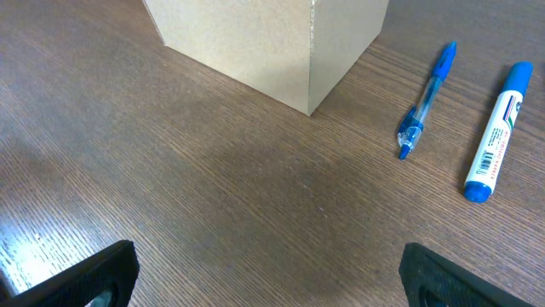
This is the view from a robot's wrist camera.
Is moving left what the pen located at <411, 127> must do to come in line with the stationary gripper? Yes
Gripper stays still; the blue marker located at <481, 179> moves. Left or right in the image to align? Left
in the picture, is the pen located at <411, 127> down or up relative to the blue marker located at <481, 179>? Up
